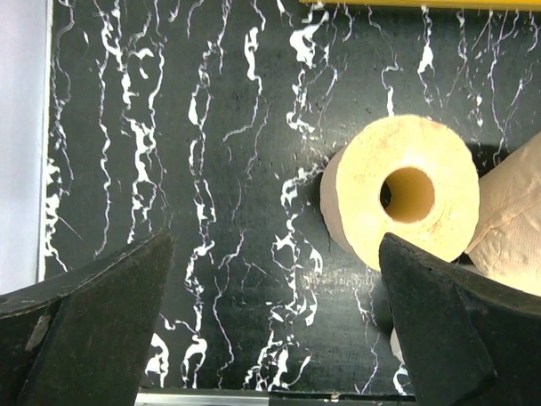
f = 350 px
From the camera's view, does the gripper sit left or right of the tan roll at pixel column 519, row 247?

Left.

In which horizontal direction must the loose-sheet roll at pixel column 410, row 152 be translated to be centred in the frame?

Left.

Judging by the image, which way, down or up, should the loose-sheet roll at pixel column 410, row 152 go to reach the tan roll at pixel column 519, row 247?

Down.

